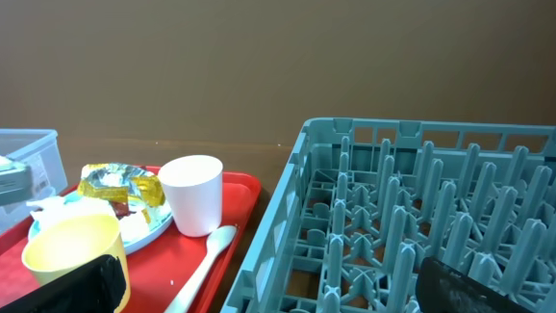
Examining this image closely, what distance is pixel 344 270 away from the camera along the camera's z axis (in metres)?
0.319

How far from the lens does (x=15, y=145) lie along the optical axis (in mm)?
485

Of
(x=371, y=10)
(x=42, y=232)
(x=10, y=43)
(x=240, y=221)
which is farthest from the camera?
(x=10, y=43)

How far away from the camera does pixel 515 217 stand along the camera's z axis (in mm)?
372

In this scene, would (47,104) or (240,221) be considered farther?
(47,104)

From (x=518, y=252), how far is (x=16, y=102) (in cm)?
97.1

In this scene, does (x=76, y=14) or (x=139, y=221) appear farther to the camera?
(x=76, y=14)

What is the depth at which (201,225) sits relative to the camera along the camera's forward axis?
1.217 feet

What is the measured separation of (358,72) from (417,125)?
183mm

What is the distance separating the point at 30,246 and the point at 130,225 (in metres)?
0.119

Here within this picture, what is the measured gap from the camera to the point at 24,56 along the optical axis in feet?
2.177

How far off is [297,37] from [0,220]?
1.711 ft

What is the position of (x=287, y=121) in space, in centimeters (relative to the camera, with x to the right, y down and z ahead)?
(1.8, -6.9, 62.7)

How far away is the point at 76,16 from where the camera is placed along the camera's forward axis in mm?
606

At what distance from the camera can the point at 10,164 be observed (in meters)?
0.203

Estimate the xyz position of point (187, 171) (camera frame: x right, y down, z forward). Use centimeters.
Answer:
(-11.2, 1.9, 38.2)

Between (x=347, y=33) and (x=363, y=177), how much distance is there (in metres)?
0.261

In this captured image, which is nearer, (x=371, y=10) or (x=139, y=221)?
(x=139, y=221)

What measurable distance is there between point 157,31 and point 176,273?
18.36 inches

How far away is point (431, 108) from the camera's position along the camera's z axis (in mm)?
571

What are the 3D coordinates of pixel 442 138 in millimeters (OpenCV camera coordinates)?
(253, -28, 485)

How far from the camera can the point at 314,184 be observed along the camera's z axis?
0.447m

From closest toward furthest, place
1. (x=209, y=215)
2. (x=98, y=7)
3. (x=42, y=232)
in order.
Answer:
(x=42, y=232) → (x=209, y=215) → (x=98, y=7)
